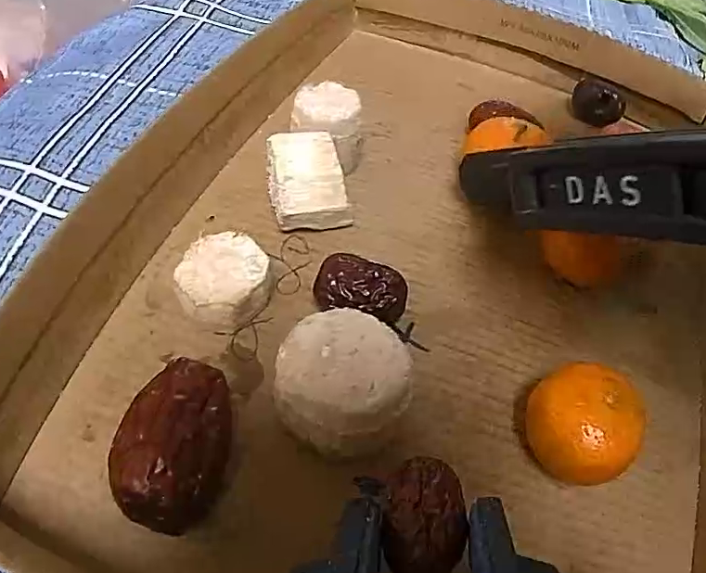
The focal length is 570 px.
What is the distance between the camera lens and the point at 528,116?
223 millimetres

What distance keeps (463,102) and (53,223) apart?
186 millimetres

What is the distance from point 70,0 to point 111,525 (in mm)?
693

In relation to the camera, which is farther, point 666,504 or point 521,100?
point 521,100

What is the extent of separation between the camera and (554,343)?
173 mm

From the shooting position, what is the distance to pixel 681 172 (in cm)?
8.6

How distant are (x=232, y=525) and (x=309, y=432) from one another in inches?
1.23

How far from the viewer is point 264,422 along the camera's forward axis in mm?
148

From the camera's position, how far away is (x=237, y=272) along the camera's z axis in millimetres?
160

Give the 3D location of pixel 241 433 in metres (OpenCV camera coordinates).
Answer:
(-0.030, 0.038, 0.146)

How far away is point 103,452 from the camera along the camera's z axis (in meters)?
0.141

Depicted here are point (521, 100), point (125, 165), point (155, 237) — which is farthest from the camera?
point (521, 100)

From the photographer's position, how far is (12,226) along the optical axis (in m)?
0.184

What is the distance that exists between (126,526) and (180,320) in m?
0.064

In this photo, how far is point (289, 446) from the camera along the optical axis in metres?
0.145

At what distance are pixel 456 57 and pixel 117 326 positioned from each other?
22.2cm

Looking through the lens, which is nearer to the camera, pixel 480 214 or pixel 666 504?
pixel 666 504

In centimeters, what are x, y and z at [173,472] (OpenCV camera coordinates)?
(-4.0, 3.9, 11.6)

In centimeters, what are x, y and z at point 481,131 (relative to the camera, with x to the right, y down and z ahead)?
(4.6, -5.8, 20.2)

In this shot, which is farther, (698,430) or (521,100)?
(521,100)

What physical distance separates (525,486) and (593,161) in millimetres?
88

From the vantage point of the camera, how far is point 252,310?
16.4 cm

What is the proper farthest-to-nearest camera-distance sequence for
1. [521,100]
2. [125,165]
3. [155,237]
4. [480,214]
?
[521,100] > [480,214] > [155,237] > [125,165]
